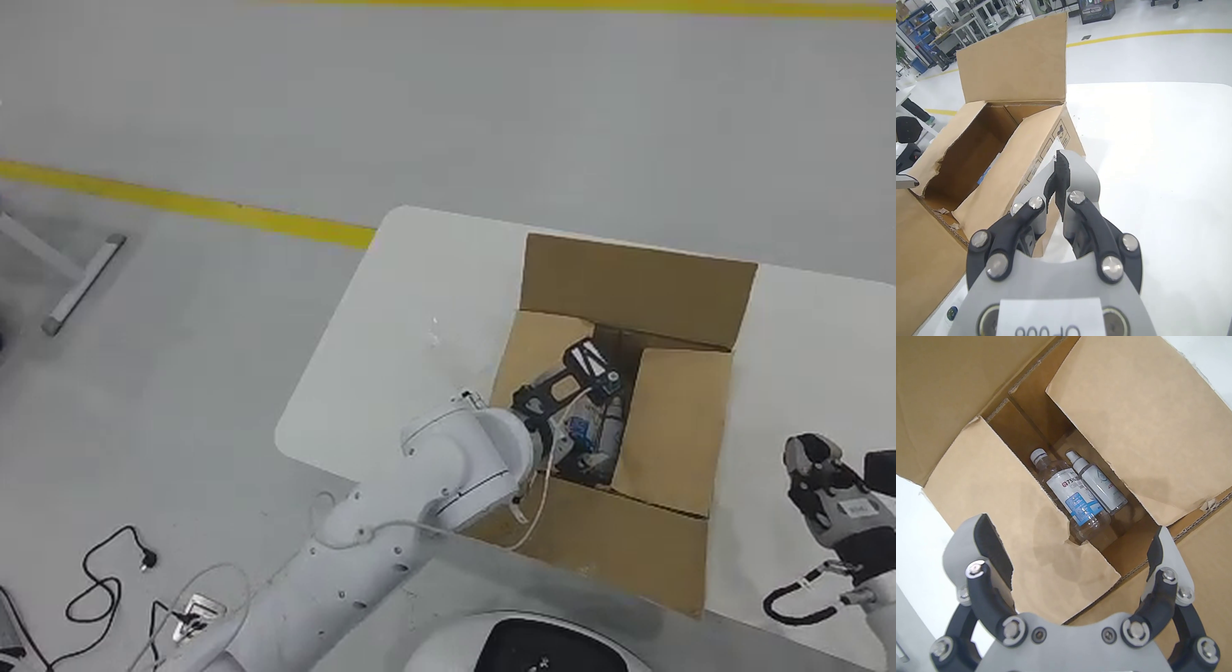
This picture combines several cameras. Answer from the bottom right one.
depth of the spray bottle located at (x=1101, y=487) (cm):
28.0
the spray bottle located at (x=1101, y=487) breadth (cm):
3.6
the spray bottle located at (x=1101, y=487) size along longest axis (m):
0.139
